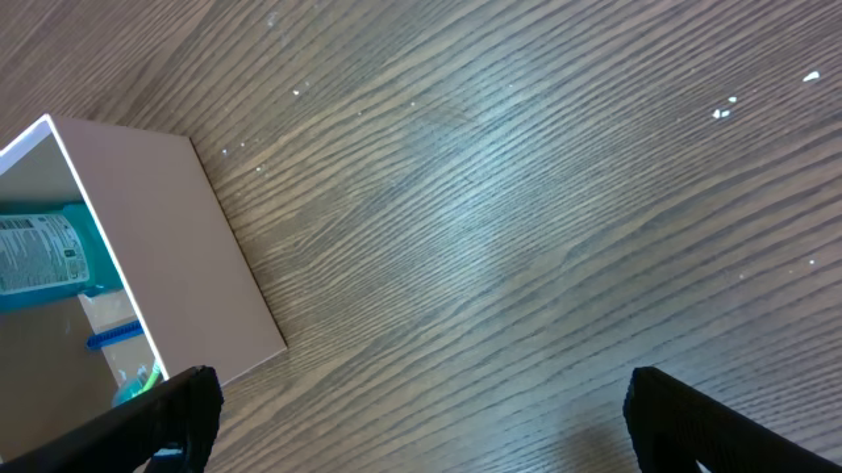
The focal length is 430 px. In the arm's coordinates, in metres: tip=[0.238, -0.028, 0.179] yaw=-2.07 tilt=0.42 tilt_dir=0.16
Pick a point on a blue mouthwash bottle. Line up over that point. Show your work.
Blue mouthwash bottle: pixel (57, 267)
Spot straight below the gripper: (496, 262)
Error right in the image ≈ -0.306 m
Error up in the image ≈ -0.012 m
Image right, in the arm's axes = (cos(yaw), sin(yaw)) = (cos(-2.07), sin(-2.07)) = (-0.479, -0.878)
Image up, in the arm's axes = (-sin(yaw), cos(yaw)) = (0.878, -0.479)
Move = error right × image right + error up × image up = -0.306 × (-0.479, -0.878) + (-0.012) × (0.878, -0.479) = (0.136, 0.274) m
Target = tip + move = (0.238, -0.028) + (0.136, 0.274) = (0.374, 0.246) m
Distance to move = √(0.136² + 0.274²) = 0.306 m
Lined up before moving (within 0.02 m)? 0.306 ≥ 0.02, so no
